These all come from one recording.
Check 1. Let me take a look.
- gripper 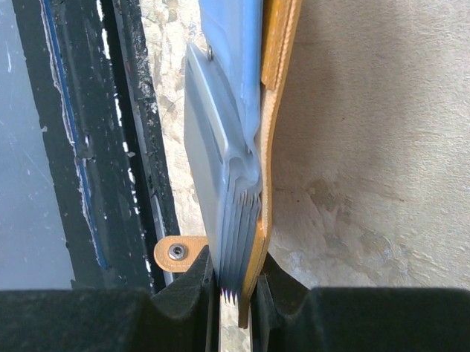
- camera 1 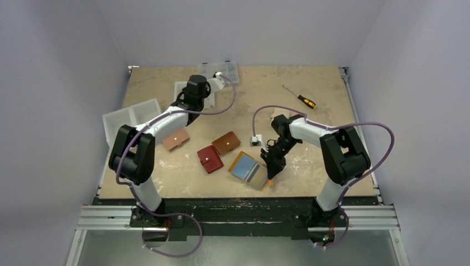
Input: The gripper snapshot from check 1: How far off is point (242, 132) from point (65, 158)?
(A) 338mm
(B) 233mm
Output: (B) 233mm
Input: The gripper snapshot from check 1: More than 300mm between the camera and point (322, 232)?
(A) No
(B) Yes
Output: (A) No
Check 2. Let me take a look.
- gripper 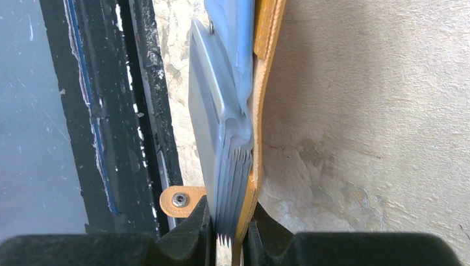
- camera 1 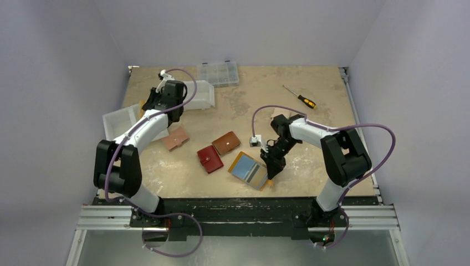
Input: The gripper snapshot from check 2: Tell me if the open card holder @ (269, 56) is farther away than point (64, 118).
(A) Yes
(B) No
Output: (B) No
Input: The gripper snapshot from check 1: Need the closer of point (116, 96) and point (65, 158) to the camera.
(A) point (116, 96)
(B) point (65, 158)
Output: (A) point (116, 96)
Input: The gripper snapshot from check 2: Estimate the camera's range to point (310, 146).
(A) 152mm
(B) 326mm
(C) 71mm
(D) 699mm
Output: (A) 152mm
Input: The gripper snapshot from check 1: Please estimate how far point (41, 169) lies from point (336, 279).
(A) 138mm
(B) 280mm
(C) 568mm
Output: (B) 280mm
